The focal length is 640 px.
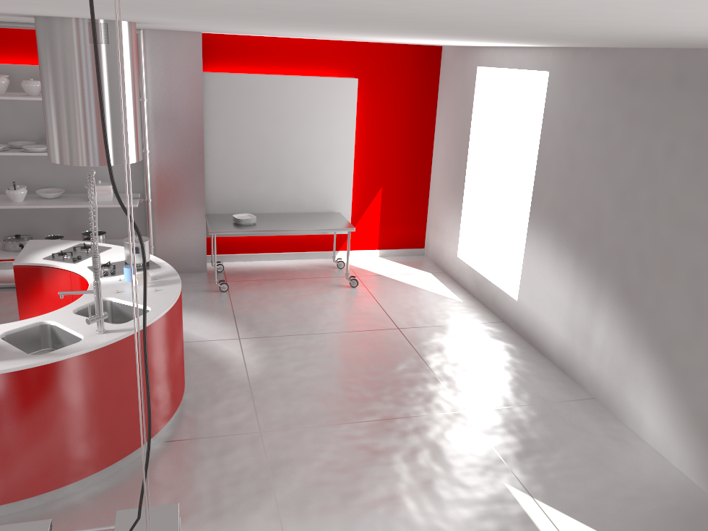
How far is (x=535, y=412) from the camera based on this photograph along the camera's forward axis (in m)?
4.77

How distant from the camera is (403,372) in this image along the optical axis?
17.3 feet

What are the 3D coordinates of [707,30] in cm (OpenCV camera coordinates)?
(119, -79, 216)

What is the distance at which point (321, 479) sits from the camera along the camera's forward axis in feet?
12.8

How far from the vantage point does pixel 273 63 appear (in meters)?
7.15

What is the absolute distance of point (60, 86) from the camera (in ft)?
13.7

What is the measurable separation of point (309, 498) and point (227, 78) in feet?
15.3

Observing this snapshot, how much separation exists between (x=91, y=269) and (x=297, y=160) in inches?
124

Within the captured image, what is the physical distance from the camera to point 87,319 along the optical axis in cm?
357

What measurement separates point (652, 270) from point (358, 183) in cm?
415

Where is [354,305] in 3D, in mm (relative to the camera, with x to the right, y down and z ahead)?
(3, 416, 6596)

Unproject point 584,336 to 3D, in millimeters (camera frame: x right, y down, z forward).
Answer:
(1836, 563, 5117)

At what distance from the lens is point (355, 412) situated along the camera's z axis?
4.65 metres

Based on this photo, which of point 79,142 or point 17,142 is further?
point 17,142

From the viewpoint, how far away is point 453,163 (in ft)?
24.3

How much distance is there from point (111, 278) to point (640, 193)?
12.3 ft

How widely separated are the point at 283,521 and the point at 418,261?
4.99m

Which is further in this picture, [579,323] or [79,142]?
[579,323]

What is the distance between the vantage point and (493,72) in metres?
6.80

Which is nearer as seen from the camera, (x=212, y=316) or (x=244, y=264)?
(x=212, y=316)

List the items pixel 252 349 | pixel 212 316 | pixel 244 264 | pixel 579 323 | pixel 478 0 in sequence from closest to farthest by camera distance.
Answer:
pixel 478 0 < pixel 579 323 < pixel 252 349 < pixel 212 316 < pixel 244 264

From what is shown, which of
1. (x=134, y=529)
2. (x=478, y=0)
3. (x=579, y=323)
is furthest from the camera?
(x=579, y=323)

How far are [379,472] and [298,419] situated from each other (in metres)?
0.79
